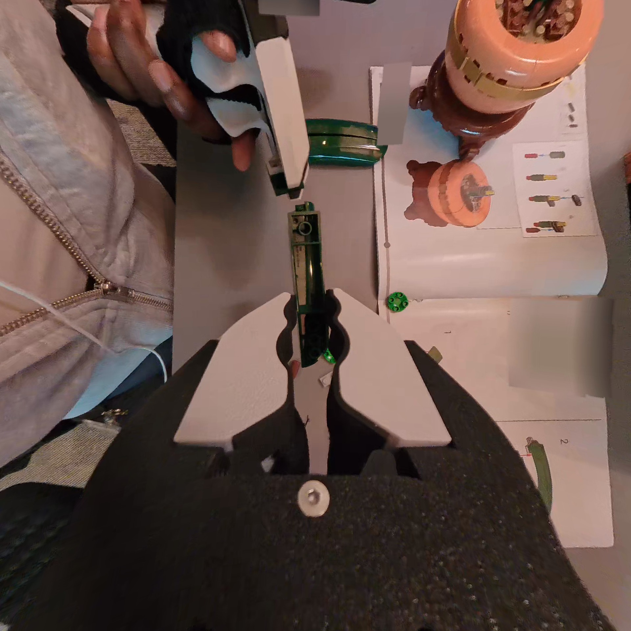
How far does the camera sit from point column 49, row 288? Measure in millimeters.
Point column 49, row 288 sits about 154 mm away.
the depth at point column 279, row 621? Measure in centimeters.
About 3.7 cm from the camera.
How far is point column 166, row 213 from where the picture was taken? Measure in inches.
Close to 9.9 in.
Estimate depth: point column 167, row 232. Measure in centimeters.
The camera is 24.8 cm from point column 167, row 232.
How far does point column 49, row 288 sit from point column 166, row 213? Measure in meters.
They're about 0.128 m apart.
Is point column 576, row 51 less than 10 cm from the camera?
Nope
